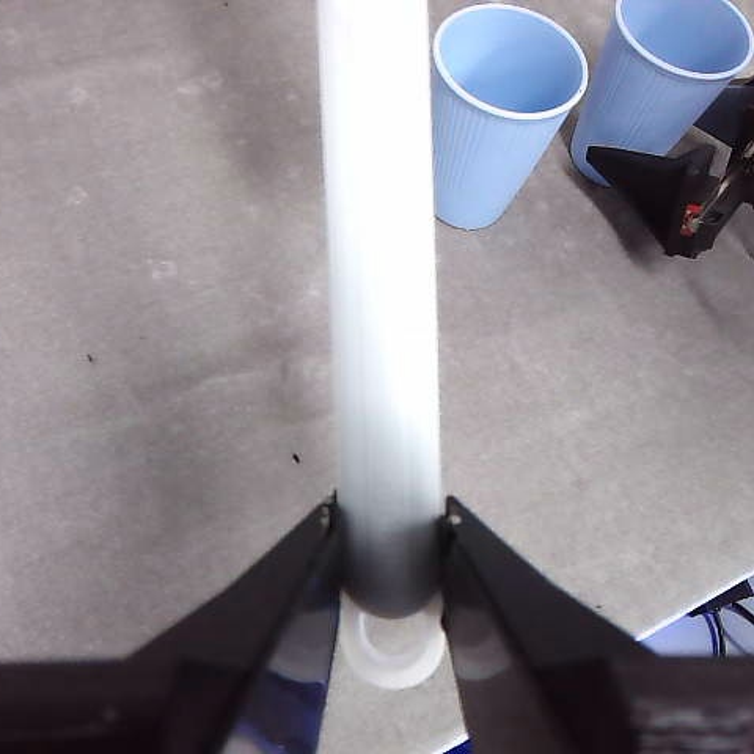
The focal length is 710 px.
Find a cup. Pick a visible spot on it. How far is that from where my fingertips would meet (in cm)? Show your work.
Where the fingertips would meet: pixel (390, 522), depth ~ 13.3 cm
Cup: pixel (666, 82), depth ~ 38.4 cm
Forward = object depth - fingertip depth = 38.4 - 13.3 = 25.1 cm
Right of the fingertips ~ 14.8 cm
Down from the fingertips ~ -18.5 cm
Straight-line distance = sqrt(forward**2 + right**2 + down**2) = sqrt(25.1**2 + 14.8**2 + (-18.5)**2) = 34.5 cm
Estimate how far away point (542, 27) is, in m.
0.38
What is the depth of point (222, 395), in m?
0.38
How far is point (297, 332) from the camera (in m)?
0.40
